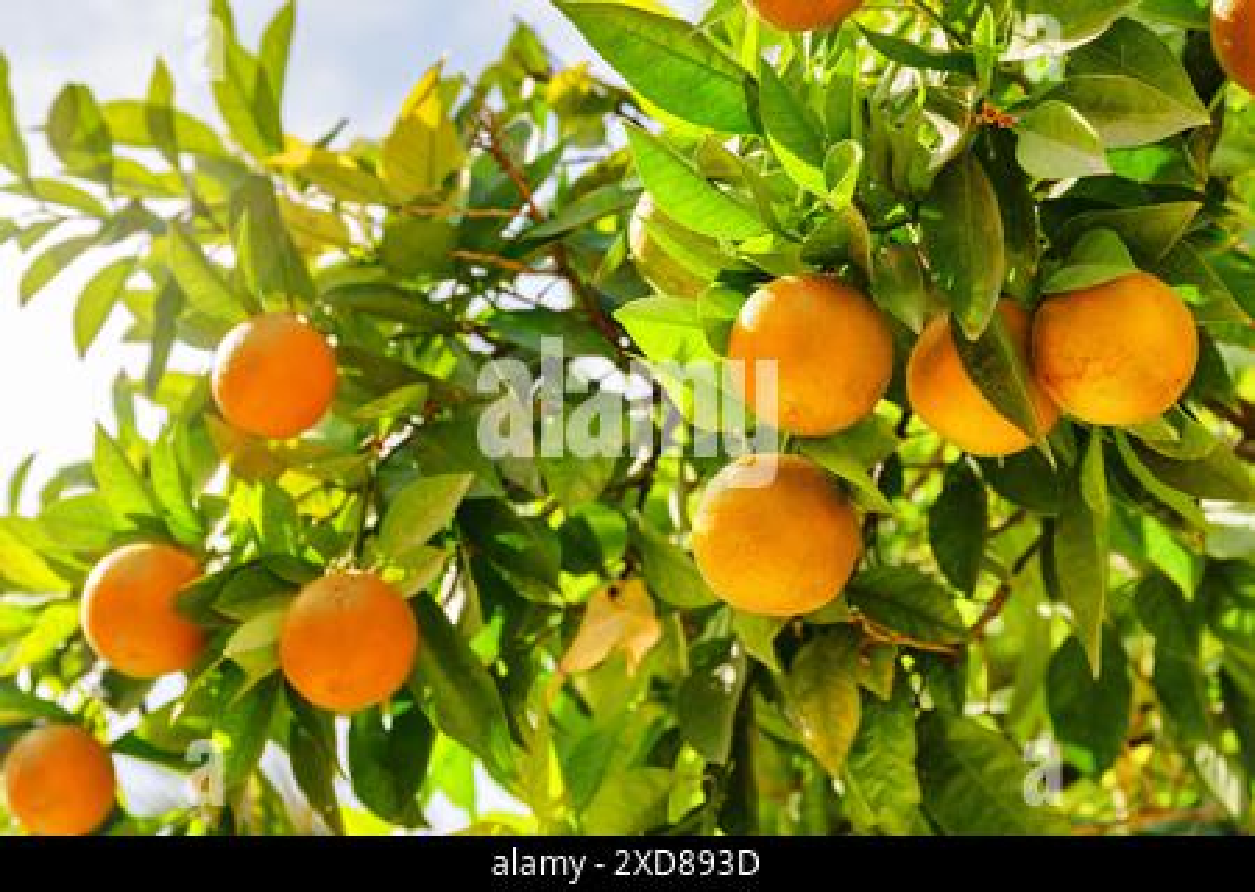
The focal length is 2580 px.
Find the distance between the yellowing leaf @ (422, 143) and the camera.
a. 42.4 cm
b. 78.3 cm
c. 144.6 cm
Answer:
c
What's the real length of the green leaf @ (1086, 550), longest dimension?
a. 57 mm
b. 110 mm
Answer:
b
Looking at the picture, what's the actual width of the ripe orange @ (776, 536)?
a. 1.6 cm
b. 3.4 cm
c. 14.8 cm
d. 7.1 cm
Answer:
d
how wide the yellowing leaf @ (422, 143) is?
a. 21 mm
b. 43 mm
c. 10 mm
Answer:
b
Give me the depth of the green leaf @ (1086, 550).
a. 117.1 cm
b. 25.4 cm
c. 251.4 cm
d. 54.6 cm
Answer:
a
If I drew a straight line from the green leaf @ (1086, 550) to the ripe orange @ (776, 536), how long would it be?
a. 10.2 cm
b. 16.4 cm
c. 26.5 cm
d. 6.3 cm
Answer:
b
